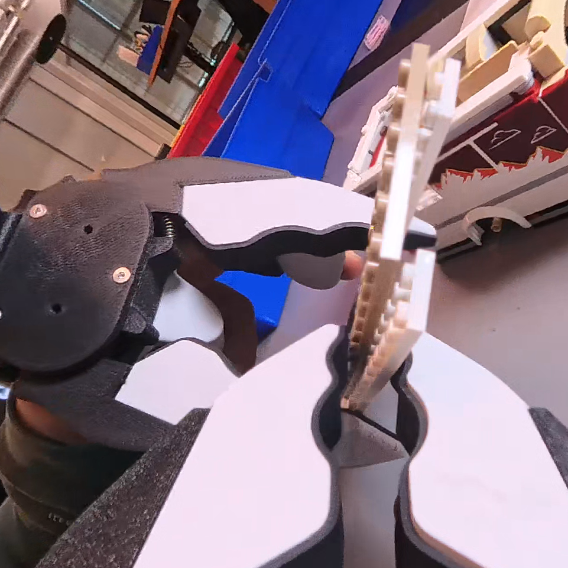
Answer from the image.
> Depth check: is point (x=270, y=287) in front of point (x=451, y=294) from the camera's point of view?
nope
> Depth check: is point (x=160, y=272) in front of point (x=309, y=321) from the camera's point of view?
yep
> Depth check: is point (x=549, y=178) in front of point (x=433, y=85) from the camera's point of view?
nope
